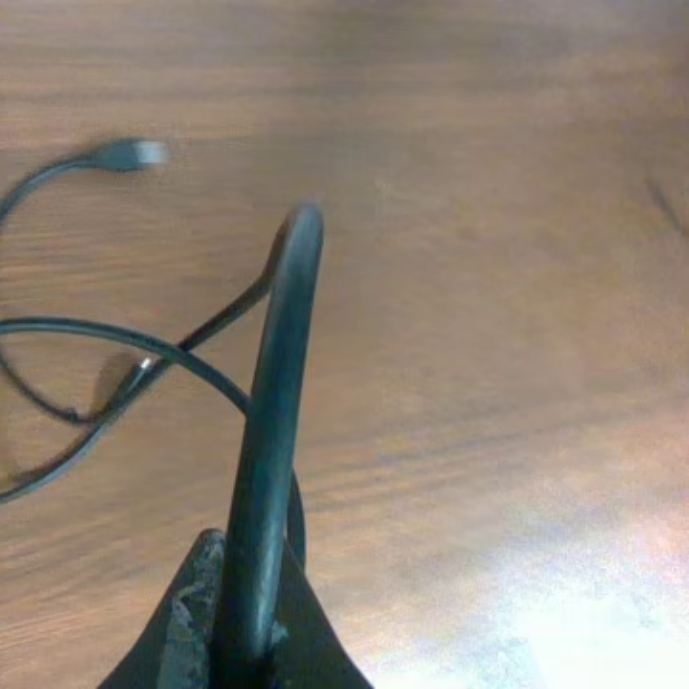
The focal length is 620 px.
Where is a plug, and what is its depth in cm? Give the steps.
Position in the image: (127, 154)
Edge pixels: (88, 155), (165, 155)
Apparent size = 165 - 88 = 77 px
True size ~ 5.2 cm
Distance from the camera = focal length * true size / apparent size = 620 * 5.2 / 77 = 41.9 cm
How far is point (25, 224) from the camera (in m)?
0.390
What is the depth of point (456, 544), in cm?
40.6
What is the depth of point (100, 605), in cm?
33.8
